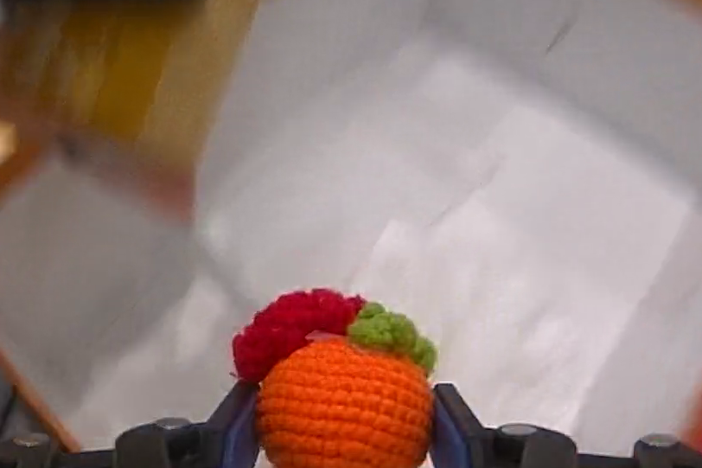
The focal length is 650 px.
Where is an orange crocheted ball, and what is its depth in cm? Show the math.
Position in the image: (345, 417)
Endpoints: (258, 399), (427, 448)
Span in pixels = √((427 − 258)² + (448 − 399)²) = 176 px
True span ≈ 3.1 cm
Distance = focal length × true span ÷ span in pixels = 650 × 3.1 ÷ 176 = 11.4 cm
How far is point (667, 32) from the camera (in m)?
0.27
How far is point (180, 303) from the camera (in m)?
0.29
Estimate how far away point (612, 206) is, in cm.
31.3
